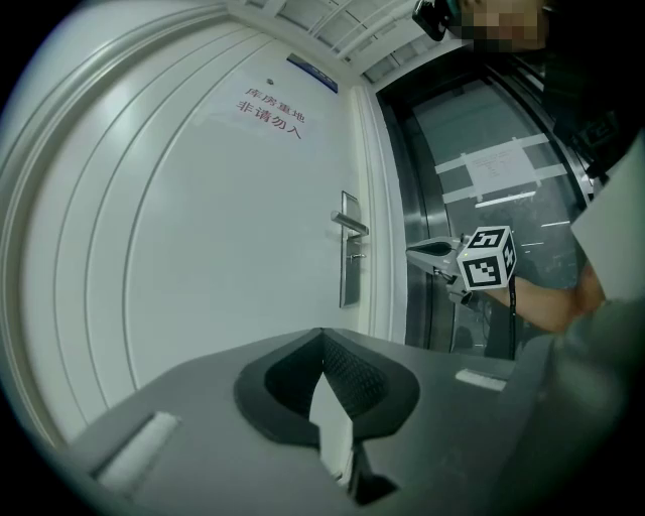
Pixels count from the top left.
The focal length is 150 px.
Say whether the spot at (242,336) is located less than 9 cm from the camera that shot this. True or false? False
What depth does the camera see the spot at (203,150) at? 20.9 cm
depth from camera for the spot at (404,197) 67.8 cm
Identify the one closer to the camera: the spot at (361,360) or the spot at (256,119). The spot at (361,360)
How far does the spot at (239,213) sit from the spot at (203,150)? 14.8 cm
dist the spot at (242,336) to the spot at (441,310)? 76.3 cm
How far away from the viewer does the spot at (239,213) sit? 25.2 cm
